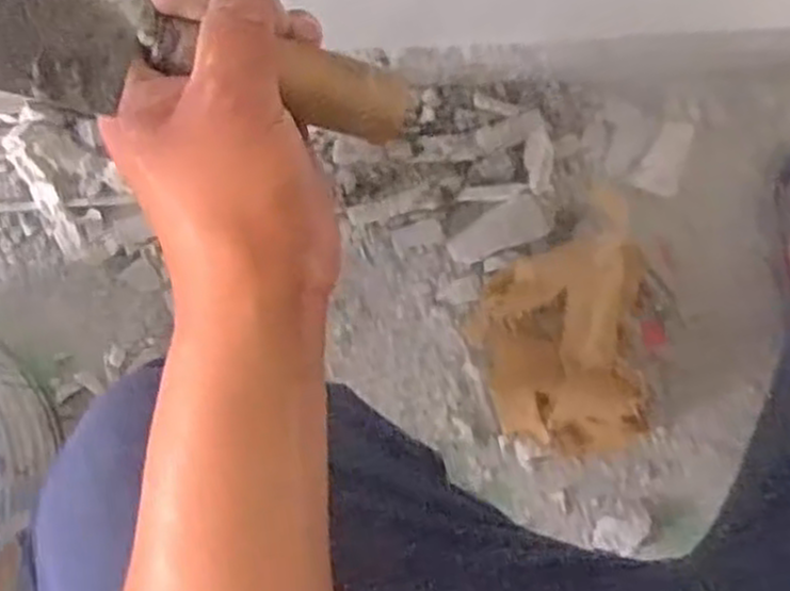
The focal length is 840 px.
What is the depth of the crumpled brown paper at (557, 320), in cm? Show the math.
Endpoints: (596, 184), (600, 454)
Physical size ≈ 22.2 cm
Apparent size = √((600 − 596)² + (454 − 184)²) = 270 px
Distance from the camera = focal length × physical size / apparent size = 840 × 22.2 / 270 = 69.1 cm
